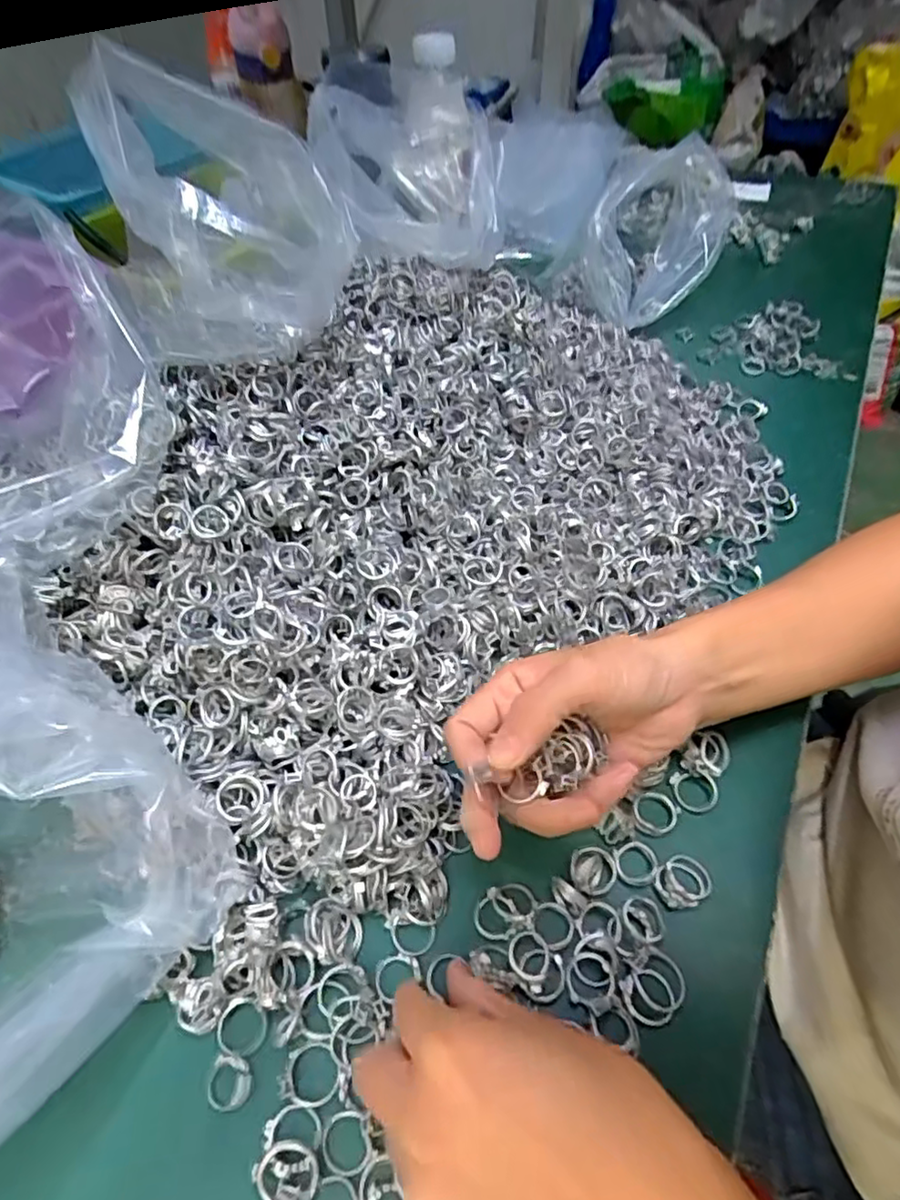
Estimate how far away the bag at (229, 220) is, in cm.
40.0
